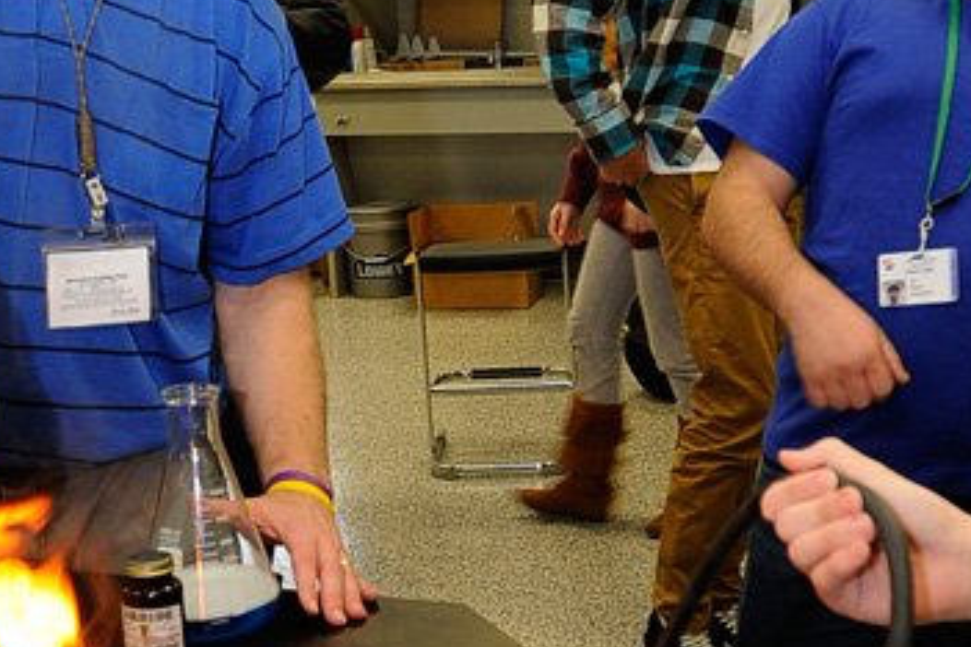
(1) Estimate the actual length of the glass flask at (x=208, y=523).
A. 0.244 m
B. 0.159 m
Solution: B
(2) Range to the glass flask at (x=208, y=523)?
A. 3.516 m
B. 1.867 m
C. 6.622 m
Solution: B
